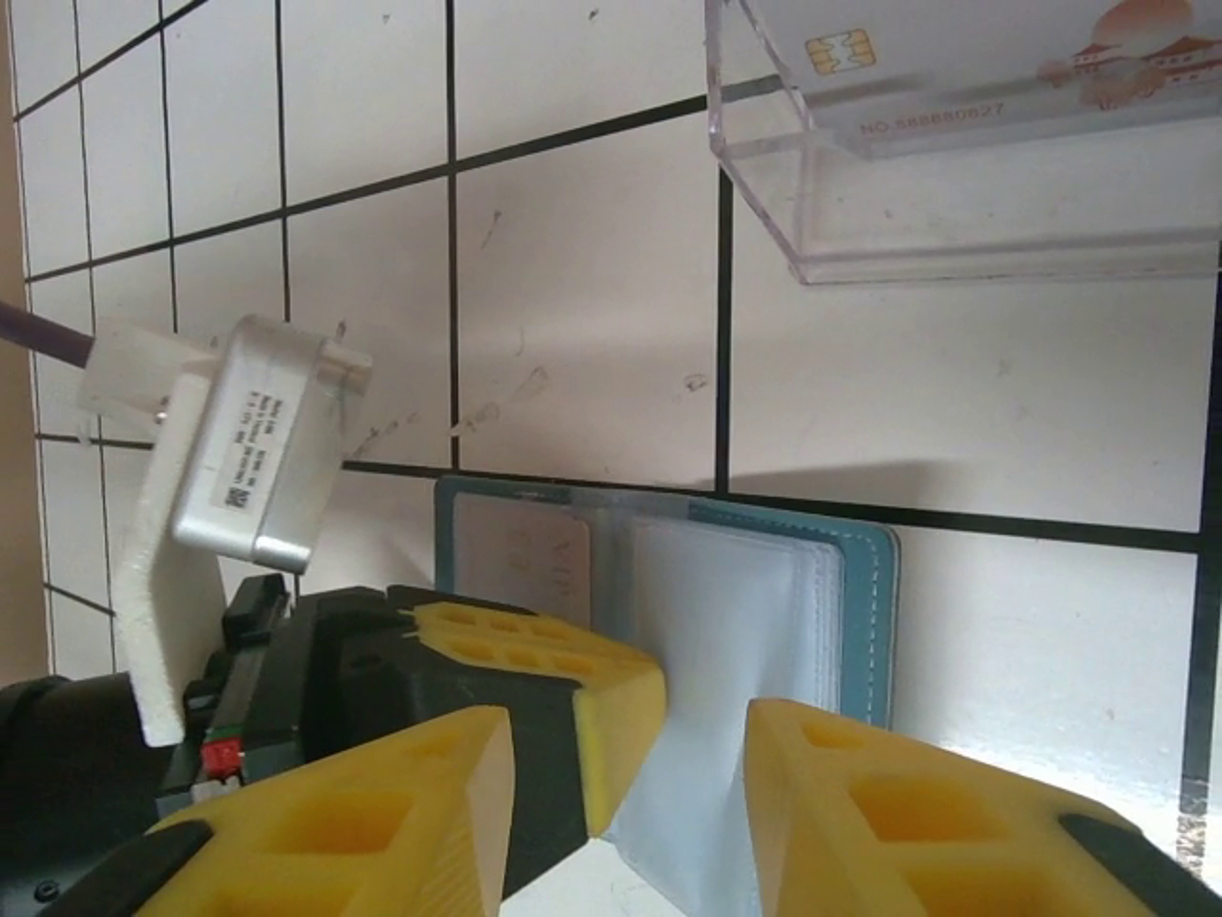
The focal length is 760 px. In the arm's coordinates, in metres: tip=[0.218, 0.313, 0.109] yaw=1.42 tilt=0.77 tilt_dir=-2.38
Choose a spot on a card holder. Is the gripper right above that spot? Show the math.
Card holder: at (860, 574)
Where the gripper would land: (861, 618)
Error right in the picture ≈ 0.001 m
Error up in the picture ≈ 0.009 m
Picture right, in the arm's axes = (cos(yaw), sin(yaw)) = (cos(1.42), sin(1.42)) = (0.150, 0.989)
Picture up, in the arm's axes = (-sin(yaw), cos(yaw)) = (-0.989, 0.150)
Move = error right * picture right + error up * picture up = 0.001 * (0.150, 0.989) + 0.009 * (-0.989, 0.150) = (-0.009, 0.002) m
New position = tip + move = (0.218, 0.313) + (-0.009, 0.002) = (0.209, 0.315) m
Length of the move = sqrt((-0.009)^2 + 0.002^2) = 0.009 m
Lined up (within 0.02 m)? 0.009 < 0.02, so yes
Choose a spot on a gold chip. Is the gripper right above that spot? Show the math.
Gold chip: at (841, 50)
Where the gripper would land: (861, 618)
Error right in the picture ≈ 0.005 m, after correcting for the viewing angle (in raw pixels, the point is left of the landing spot)
Error up in the picture ≈ 0.110 m
Picture right, in the arm's axes = (cos(yaw), sin(yaw)) = (cos(1.42), sin(1.42)) = (0.150, 0.989)
Picture up, in the arm's axes = (-sin(yaw), cos(yaw)) = (-0.989, 0.150)
Move = error right * picture right + error up * picture up = 0.005 * (0.150, 0.989) + 0.110 * (-0.989, 0.150) = (-0.108, 0.021) m
New position = tip + move = (0.218, 0.313) + (-0.108, 0.021) = (0.110, 0.334) m
Length of the move = sqrt((-0.108)^2 + 0.021^2) = 0.110 m
Lined up (within 0.02 m)? 0.110 >= 0.02, so no
